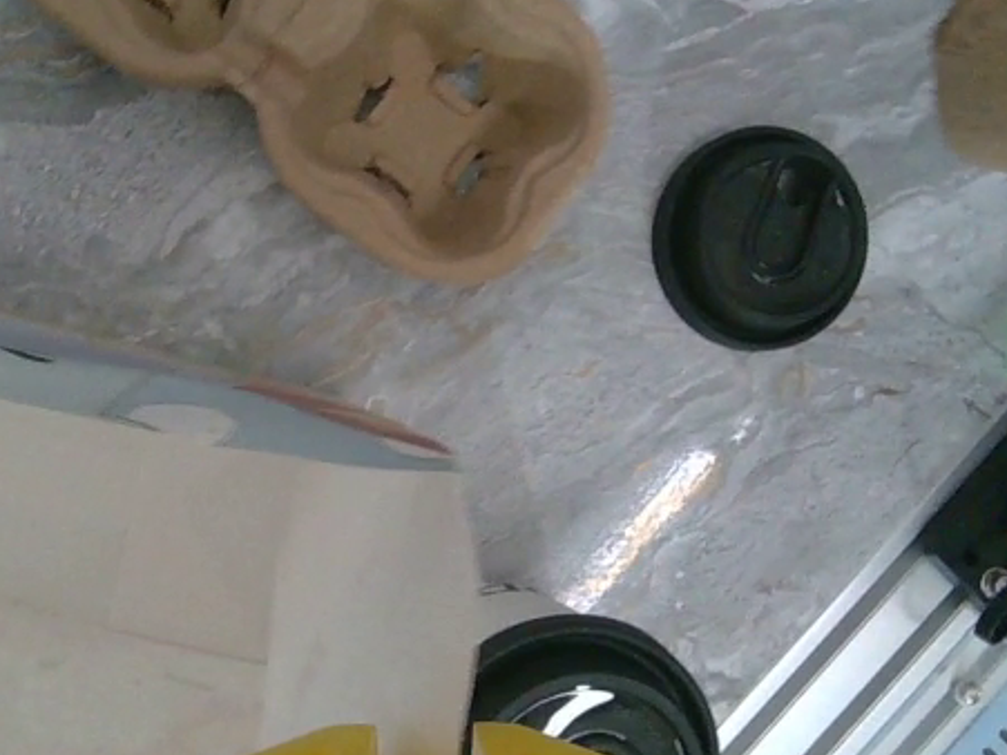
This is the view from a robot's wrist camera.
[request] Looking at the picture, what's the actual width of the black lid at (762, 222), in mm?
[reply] about 84 millimetres
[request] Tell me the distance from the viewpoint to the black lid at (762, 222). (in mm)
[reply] about 342 millimetres
